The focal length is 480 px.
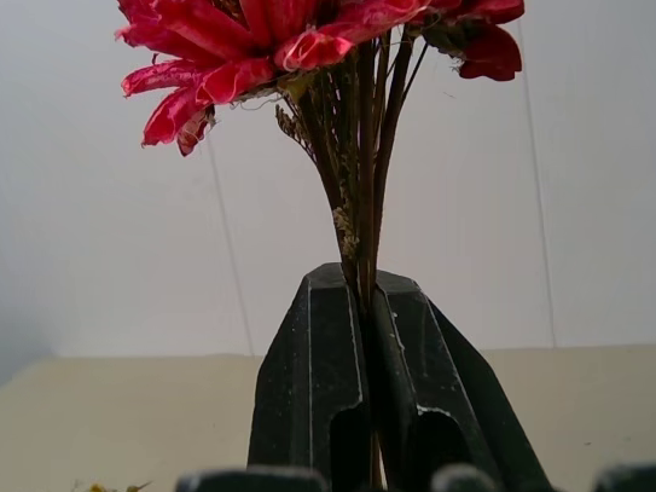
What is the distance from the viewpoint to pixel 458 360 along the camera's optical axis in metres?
0.07

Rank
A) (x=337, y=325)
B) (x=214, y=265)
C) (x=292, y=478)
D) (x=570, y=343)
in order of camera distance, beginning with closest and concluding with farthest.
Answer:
1. (x=292, y=478)
2. (x=337, y=325)
3. (x=570, y=343)
4. (x=214, y=265)

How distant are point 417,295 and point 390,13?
4.3 centimetres

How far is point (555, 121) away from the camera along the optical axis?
1.696ft

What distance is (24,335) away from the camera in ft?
2.76

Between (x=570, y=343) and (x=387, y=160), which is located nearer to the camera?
(x=387, y=160)

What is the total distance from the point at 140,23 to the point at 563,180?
533mm

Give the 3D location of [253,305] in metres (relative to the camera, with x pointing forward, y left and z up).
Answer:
(0.689, 0.108, -0.085)

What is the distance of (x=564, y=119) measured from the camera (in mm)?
514

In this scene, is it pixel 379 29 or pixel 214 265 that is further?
pixel 214 265

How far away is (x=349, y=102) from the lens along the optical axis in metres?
0.08

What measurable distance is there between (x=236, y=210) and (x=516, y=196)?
365 millimetres

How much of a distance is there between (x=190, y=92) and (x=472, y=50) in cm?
5.0

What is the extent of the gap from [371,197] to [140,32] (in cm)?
4.9

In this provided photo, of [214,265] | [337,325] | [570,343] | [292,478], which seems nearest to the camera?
[292,478]

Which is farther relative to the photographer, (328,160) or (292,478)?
(328,160)

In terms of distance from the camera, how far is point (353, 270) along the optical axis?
0.08 metres

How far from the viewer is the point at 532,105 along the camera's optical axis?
52.0cm

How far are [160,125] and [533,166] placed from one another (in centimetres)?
52.0

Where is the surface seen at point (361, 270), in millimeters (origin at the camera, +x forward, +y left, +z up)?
(82, -6, -4)

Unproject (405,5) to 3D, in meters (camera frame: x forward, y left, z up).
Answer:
(0.071, -0.012, 0.036)

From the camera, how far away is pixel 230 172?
2.158 feet

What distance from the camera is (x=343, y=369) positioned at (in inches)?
2.47
